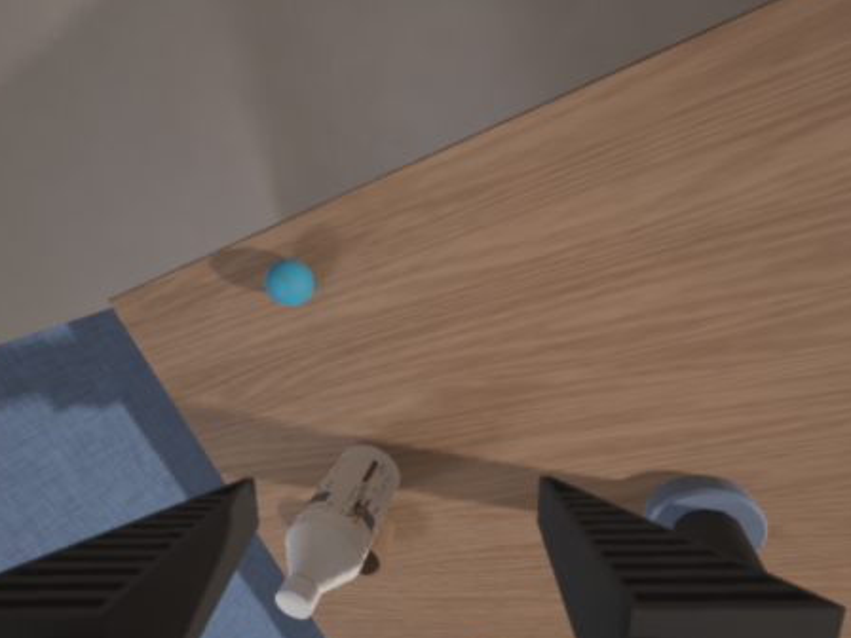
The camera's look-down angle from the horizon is 65 degrees.
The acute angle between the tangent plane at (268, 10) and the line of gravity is 90 degrees.
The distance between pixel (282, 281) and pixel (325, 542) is 8.4 inches.
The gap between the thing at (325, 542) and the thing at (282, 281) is 6.4 inches.
